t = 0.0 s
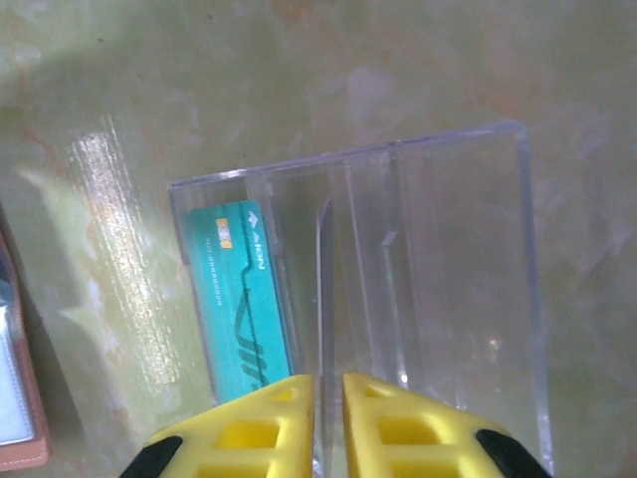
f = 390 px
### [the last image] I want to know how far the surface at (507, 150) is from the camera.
~15.3cm

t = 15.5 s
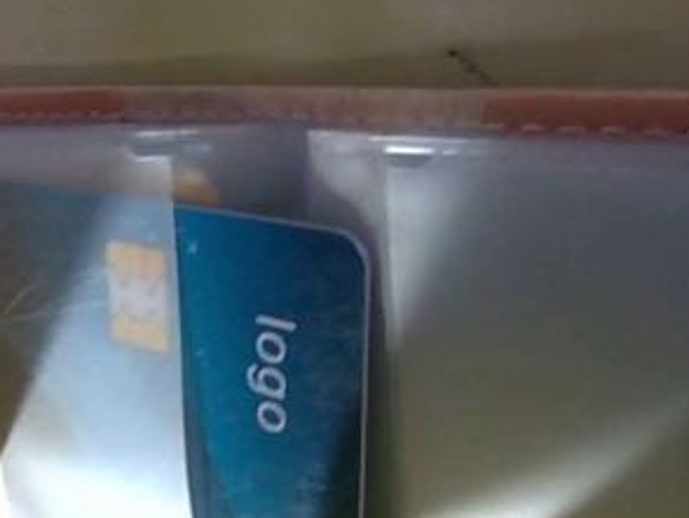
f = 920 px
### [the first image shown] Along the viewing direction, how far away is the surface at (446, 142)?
~15.5cm

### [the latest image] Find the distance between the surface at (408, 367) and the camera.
~8.3cm

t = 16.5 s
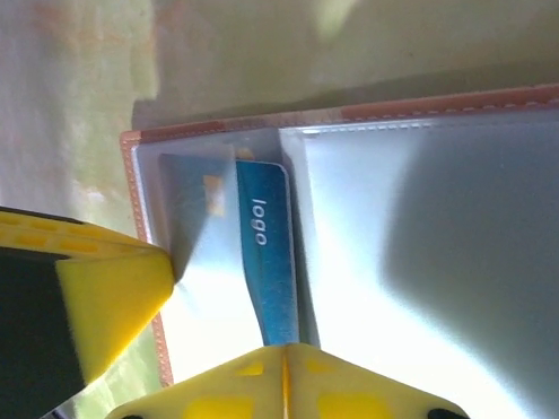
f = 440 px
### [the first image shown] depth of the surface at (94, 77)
~16.2cm

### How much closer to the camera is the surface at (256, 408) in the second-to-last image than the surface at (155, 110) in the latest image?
5.7cm

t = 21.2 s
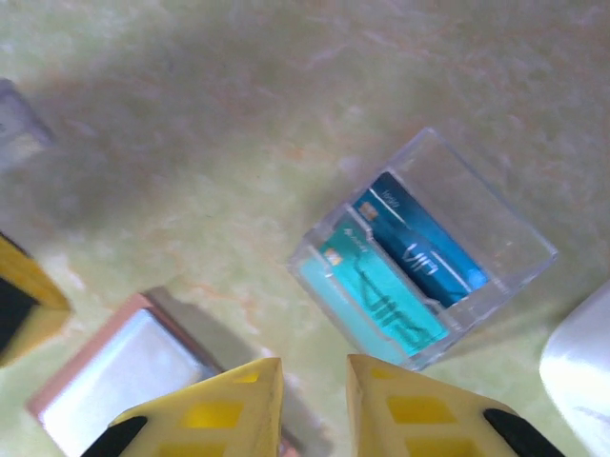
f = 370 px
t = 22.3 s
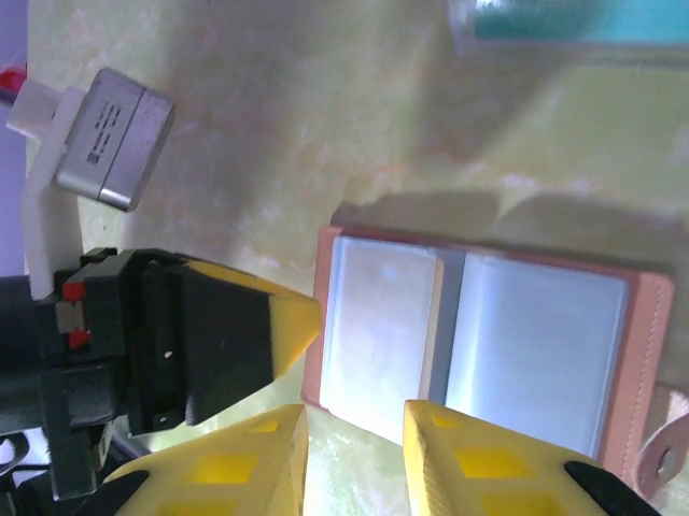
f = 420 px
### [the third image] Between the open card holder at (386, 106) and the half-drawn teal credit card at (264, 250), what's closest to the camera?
the open card holder

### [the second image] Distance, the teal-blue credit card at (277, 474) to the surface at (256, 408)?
~0.7cm

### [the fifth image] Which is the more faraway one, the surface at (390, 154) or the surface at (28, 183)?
the surface at (390, 154)

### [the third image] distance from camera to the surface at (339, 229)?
~10.0cm

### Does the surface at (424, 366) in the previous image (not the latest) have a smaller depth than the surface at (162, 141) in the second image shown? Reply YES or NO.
NO

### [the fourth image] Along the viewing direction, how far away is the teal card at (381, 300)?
~22.9cm

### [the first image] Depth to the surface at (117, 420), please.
~18.5cm

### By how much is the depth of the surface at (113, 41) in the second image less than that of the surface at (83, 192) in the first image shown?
6.9cm

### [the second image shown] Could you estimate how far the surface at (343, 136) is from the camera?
~8.2cm

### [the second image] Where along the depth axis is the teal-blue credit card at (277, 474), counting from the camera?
~9.0cm

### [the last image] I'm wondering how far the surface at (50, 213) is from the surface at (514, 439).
~14.9cm

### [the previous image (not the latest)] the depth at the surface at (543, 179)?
~27.5cm

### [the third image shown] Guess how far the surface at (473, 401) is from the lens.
~9.1cm

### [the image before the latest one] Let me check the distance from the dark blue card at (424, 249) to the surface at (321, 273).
~6.8cm

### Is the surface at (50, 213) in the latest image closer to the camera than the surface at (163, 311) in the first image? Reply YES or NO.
YES

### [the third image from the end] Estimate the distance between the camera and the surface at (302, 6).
~9.5cm

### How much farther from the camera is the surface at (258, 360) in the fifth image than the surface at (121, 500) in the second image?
5.8cm

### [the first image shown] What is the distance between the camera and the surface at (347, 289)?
~16.5cm

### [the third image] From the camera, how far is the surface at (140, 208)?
~16.6cm

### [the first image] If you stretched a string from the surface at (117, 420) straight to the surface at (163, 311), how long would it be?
~6.2cm

